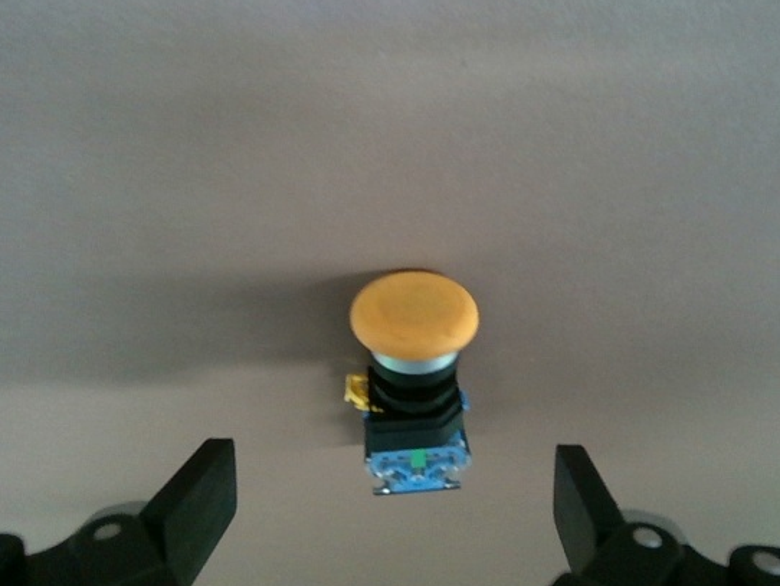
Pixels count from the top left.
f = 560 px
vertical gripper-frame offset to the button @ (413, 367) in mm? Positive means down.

-31

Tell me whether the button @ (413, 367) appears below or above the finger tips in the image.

above

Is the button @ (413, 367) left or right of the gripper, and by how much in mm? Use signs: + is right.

5

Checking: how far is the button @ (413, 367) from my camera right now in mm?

167

